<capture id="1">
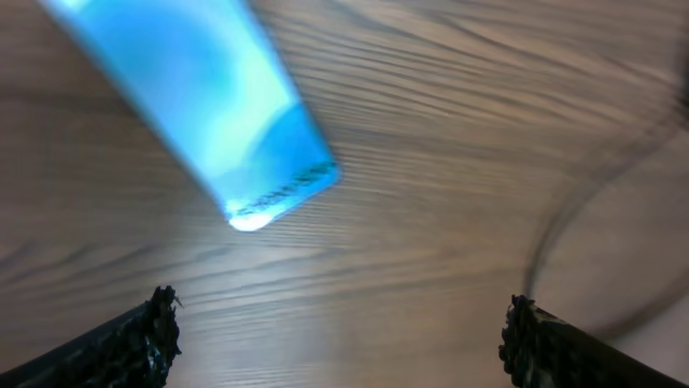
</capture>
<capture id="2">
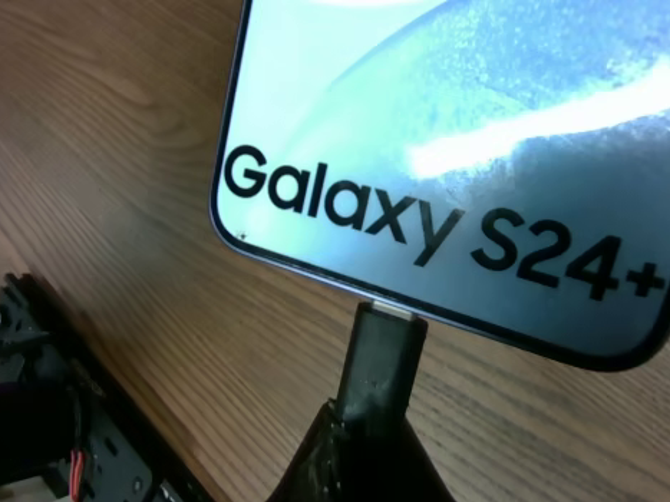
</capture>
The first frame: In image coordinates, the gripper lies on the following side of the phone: right.
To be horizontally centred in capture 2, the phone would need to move left.
